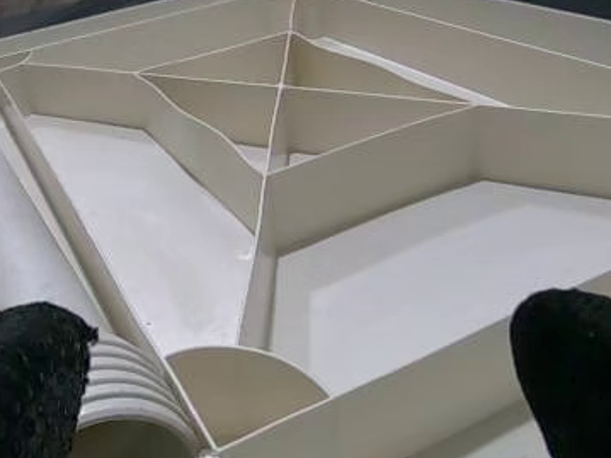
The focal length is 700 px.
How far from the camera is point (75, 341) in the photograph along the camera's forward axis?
0.309 feet

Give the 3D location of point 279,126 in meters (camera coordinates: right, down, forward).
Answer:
(-0.012, -0.048, 0.328)

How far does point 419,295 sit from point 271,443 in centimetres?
11.2

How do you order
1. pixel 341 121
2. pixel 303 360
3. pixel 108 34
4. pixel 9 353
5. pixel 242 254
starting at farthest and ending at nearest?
pixel 108 34, pixel 341 121, pixel 242 254, pixel 303 360, pixel 9 353

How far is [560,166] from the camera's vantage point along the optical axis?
0.946 feet

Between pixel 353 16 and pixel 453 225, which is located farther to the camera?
pixel 353 16

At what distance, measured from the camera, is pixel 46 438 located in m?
0.081

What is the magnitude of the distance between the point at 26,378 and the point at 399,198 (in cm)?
22.7

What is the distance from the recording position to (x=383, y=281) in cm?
24.7

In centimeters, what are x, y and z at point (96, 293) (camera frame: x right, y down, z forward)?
(-7.0, 2.2, 22.6)

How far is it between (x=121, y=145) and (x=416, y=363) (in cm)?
27.1

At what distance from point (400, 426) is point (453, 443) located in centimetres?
1.6

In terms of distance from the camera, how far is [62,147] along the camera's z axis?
387 mm

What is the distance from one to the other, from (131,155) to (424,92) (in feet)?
0.500

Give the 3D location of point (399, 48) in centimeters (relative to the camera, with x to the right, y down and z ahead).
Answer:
(6.0, -11.5, 45.1)

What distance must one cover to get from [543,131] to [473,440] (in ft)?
0.538

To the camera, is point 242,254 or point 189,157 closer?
point 242,254

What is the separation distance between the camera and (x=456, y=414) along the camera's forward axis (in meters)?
0.163

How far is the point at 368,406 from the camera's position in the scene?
148 millimetres

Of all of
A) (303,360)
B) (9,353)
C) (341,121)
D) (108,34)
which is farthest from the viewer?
(108,34)

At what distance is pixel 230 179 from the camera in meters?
0.289

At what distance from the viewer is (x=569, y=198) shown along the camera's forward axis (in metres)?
0.286
